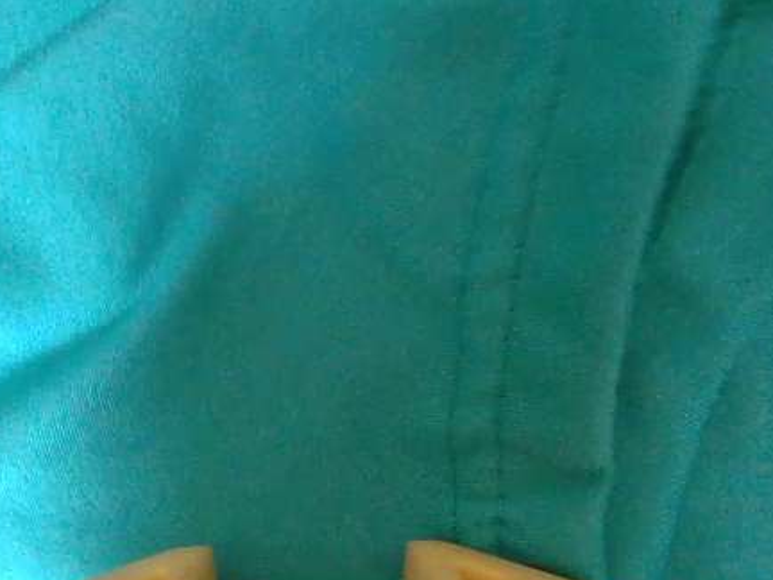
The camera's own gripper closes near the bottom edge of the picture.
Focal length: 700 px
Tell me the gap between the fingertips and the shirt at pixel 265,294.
~3.8 cm
